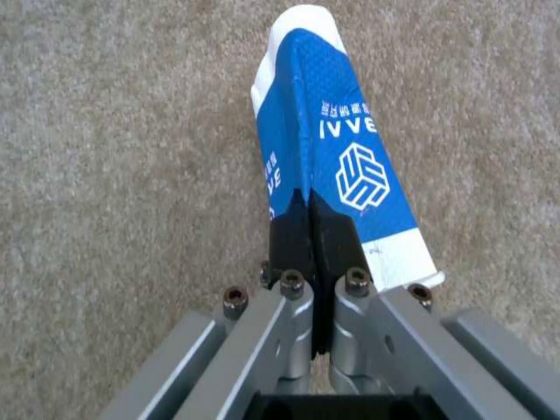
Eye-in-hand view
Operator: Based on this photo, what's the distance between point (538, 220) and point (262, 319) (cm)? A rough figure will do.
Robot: About 21 centimeters, straight-line.
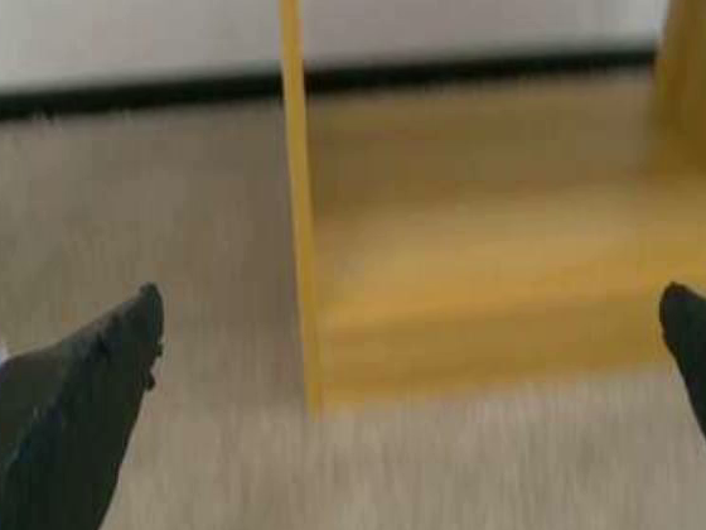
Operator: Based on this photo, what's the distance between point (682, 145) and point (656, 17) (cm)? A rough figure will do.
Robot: About 45 centimeters, straight-line.
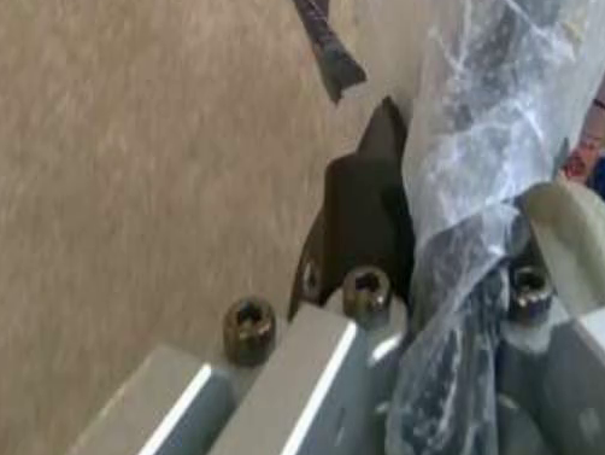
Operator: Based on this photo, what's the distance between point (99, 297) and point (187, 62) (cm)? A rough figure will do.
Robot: About 16 centimeters, straight-line.
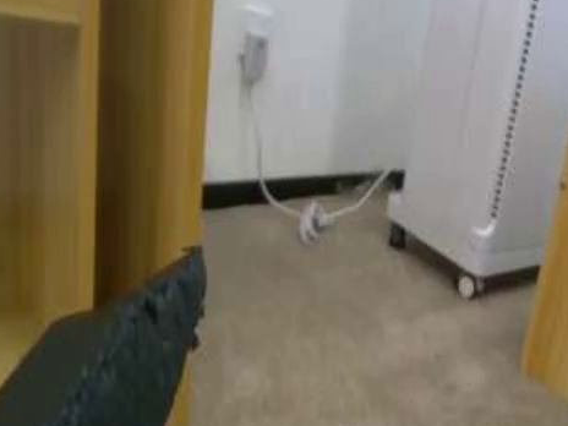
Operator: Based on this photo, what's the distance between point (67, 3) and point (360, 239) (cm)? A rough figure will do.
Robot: About 103 centimeters, straight-line.
